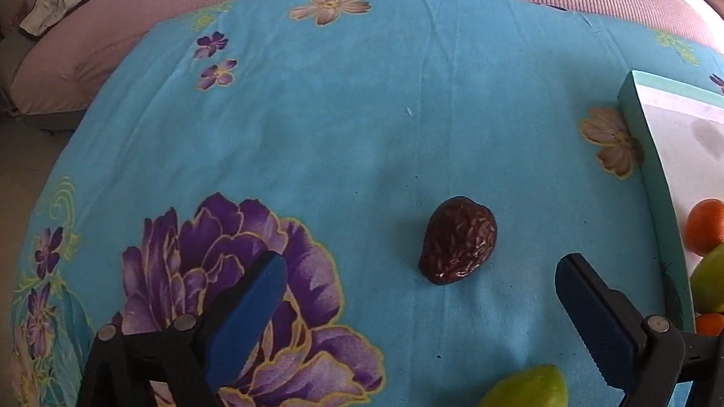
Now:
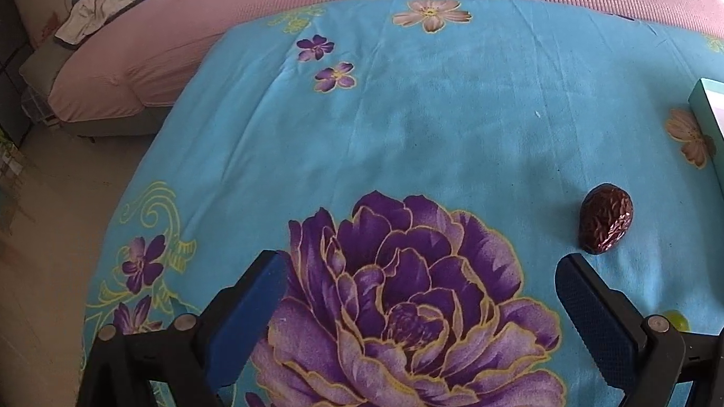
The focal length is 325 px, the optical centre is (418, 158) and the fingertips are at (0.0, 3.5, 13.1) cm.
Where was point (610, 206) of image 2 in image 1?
[453, 226]
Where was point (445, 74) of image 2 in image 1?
[319, 68]
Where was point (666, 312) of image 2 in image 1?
[541, 366]
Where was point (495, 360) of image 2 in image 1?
[304, 390]
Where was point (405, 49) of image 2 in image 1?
[289, 44]
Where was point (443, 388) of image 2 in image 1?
out of view
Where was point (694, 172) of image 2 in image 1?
[611, 184]
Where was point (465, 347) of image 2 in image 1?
[273, 369]
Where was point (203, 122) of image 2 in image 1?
[107, 119]
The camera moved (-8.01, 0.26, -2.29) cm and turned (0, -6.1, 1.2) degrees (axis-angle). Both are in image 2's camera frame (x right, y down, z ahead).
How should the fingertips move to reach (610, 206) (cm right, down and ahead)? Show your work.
Same point in image 1: (453, 226)
Lens distortion: too large to triangulate
Depth by eye ≈ 16.7 cm
Right of the camera ≈ 11.3 cm
Down from the camera ≈ 2.8 cm
From the fingertips = (right, down, depth) - fingertips = (11.3, 2.8, 16.7) - (0.0, 3.5, 13.1) = (11.3, -0.7, 3.6) cm
Between the fingers? no
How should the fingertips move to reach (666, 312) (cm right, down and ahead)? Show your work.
Same point in image 1: (541, 366)
Lens distortion: too large to triangulate
Depth by eye ≈ 14.2 cm
Right of the camera ≈ 15.6 cm
Down from the camera ≈ 9.7 cm
From the fingertips = (right, down, depth) - fingertips = (15.6, 9.7, 14.2) - (0.0, 3.5, 13.1) = (15.6, 6.2, 1.1) cm
Between the fingers? no
